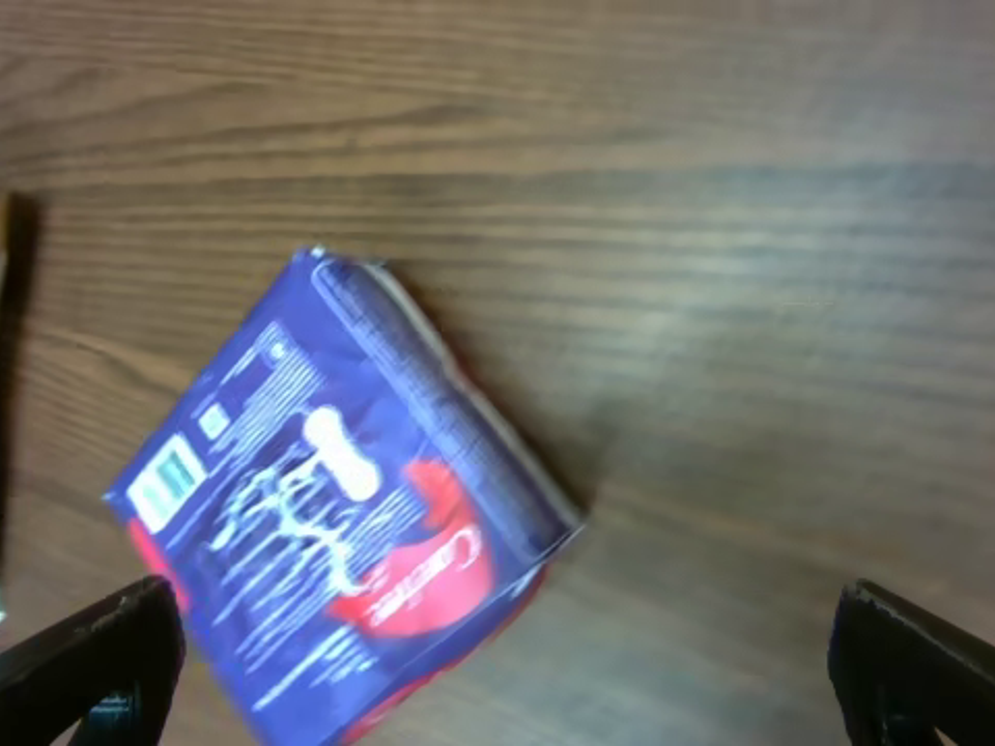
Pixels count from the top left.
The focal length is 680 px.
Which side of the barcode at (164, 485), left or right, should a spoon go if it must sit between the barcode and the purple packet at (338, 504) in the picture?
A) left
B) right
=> B)
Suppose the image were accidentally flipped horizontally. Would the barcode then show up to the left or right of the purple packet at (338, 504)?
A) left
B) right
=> B)
